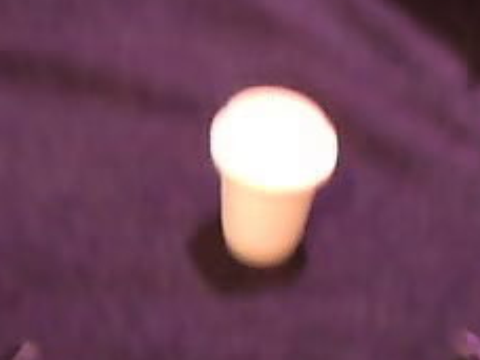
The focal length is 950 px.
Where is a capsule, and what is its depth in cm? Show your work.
Pixel: (272, 175)
Endpoints: (220, 176), (329, 176)
Span in pixels = 329 - 220 = 109 px
Actual span ≈ 3.1 cm
Depth = focal length · actual span / span in pixels = 950 · 3.1 / 109 = 27.0 cm
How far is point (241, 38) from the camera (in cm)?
36.9
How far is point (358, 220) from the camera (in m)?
0.305
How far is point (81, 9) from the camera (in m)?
0.379
